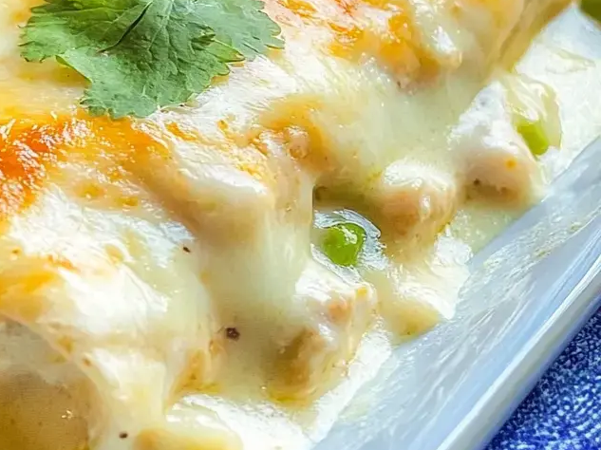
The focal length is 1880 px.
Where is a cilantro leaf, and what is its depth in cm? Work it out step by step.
Pixel: (141, 33)
Endpoints: (28, 22), (281, 45)
Span in the image = √((281 − 28)² + (45 − 22)²) = 254 px
Real span ≈ 3.0 cm
Distance = focal length × real span / span in the image = 1880 × 3.0 / 254 = 22.2 cm
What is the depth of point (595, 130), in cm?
26.7
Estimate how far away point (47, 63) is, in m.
0.222
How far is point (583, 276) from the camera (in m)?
0.236
